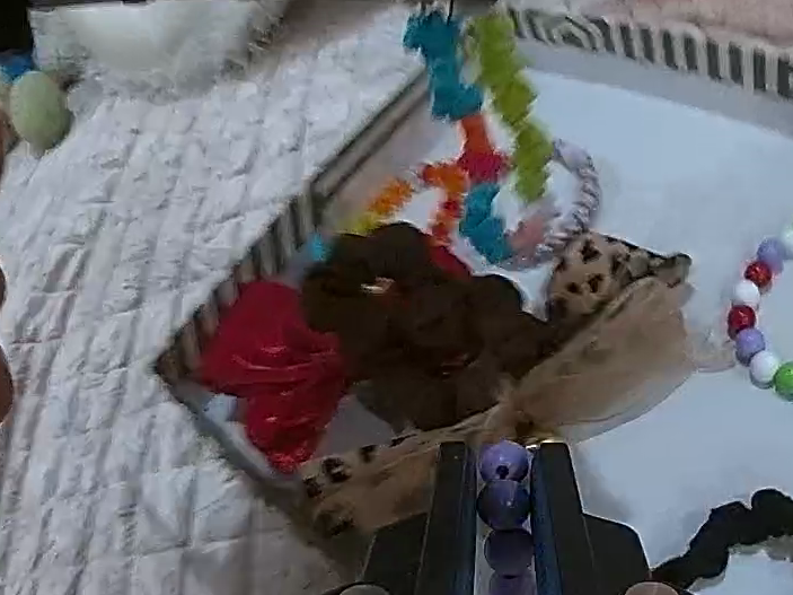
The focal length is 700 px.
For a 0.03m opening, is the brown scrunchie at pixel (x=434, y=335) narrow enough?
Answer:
no
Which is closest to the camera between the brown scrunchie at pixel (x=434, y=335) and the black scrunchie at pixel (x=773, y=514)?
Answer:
The black scrunchie is closest.
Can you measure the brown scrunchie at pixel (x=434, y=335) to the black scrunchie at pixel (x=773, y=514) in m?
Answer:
Approximately 0.110m.
